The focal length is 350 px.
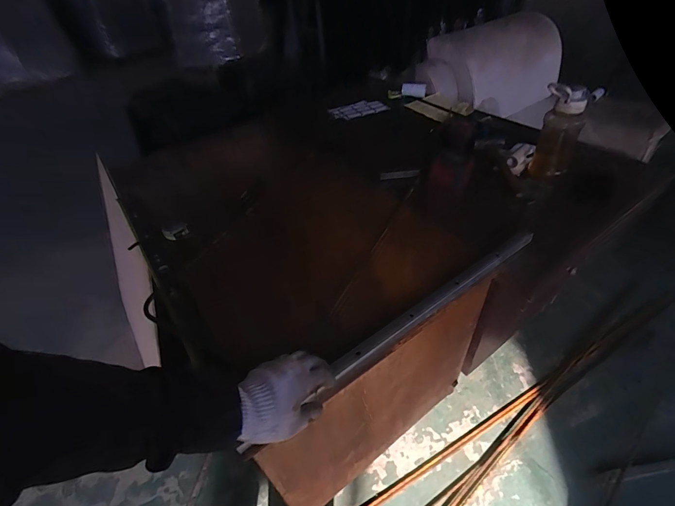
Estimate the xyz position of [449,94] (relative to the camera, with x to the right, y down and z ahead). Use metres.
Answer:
(0.501, -0.712, 1.564)

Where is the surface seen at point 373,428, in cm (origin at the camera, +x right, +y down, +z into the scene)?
(9.1, 45.2, 89.6)

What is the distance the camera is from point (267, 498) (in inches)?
44.25

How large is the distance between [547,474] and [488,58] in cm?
166.3

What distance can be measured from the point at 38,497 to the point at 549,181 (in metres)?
1.909

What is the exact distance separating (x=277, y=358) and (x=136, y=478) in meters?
1.074

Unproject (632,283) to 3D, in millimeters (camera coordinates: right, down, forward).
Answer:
(1447, 152, 1711)

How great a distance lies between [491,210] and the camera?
3.104 feet

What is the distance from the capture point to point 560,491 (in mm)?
1095

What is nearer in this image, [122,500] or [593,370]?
[122,500]

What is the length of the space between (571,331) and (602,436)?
47.7 cm

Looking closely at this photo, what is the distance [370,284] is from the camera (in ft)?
2.593

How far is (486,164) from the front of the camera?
1.070 m

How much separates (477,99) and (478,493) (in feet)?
5.097

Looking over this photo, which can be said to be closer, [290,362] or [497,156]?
[290,362]

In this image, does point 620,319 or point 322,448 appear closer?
point 322,448

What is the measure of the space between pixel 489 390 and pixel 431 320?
85.8 centimetres

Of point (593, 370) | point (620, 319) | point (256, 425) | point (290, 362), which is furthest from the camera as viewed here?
point (620, 319)

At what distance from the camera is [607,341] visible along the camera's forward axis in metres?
1.482

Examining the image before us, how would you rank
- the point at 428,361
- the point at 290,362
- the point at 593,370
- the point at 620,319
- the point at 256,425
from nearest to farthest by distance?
the point at 256,425
the point at 290,362
the point at 428,361
the point at 593,370
the point at 620,319

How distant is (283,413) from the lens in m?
0.459

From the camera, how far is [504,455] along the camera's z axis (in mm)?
1176

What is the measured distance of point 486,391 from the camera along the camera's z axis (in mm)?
1338
